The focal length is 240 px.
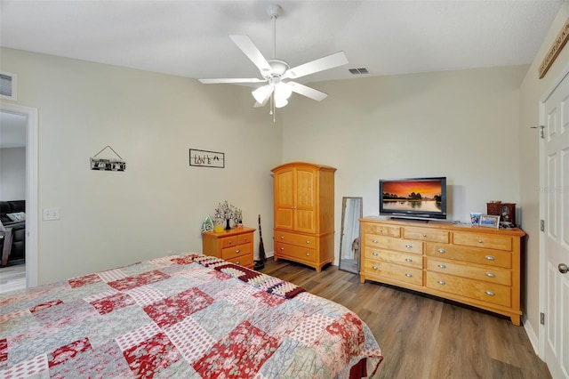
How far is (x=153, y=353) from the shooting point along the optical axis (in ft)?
3.37

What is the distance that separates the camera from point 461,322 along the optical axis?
2410 millimetres

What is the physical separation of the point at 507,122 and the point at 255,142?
11.3ft

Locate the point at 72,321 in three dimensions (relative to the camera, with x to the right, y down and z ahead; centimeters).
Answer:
(-110, 68, 126)

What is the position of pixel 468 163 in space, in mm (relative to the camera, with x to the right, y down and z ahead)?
(2313, -329, 3047)

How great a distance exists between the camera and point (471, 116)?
3.02m

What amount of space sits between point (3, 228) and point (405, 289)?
253 inches

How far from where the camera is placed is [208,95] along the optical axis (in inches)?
142

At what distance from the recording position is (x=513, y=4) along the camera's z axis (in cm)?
177

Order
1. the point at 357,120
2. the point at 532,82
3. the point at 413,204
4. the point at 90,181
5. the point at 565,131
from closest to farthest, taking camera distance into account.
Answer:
1. the point at 565,131
2. the point at 532,82
3. the point at 90,181
4. the point at 413,204
5. the point at 357,120

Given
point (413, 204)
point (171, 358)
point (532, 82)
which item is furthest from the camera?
point (413, 204)

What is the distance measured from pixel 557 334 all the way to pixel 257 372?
200 centimetres

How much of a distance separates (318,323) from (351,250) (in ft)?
9.46

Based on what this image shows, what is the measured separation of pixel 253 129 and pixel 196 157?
1.24m

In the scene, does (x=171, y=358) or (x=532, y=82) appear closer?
(x=171, y=358)

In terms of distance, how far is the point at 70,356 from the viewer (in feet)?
3.30

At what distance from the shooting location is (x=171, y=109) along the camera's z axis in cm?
320

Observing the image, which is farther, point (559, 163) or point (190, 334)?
point (559, 163)

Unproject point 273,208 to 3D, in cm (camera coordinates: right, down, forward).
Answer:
(-21, 37, 468)

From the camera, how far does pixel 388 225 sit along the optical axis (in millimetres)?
3137

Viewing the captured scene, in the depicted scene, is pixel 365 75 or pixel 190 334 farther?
pixel 365 75

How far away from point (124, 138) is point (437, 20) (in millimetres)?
3339

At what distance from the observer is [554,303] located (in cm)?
165
